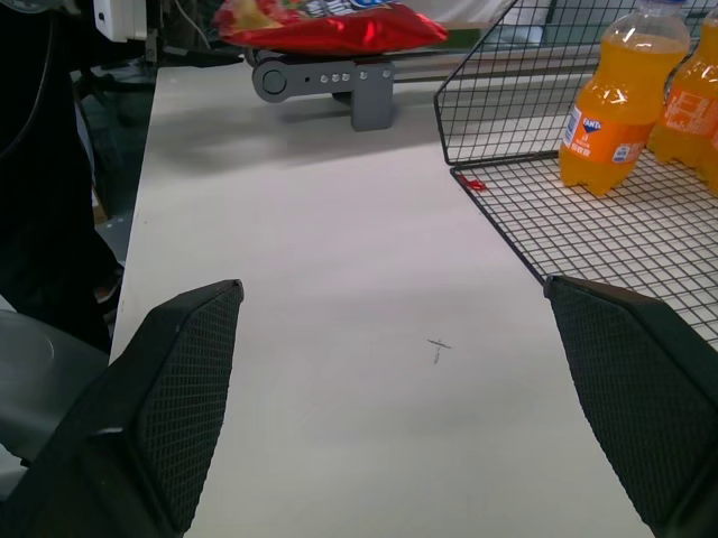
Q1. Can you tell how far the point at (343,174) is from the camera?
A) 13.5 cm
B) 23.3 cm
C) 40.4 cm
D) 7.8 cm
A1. C)

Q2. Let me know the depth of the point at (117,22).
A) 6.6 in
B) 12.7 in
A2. B)

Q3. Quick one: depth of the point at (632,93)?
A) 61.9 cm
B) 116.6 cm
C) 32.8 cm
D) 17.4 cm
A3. C)

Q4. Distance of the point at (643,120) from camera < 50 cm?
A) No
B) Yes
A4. B)

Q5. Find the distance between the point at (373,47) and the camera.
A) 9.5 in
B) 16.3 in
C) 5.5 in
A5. B)

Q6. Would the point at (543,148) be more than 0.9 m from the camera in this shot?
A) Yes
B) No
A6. B)

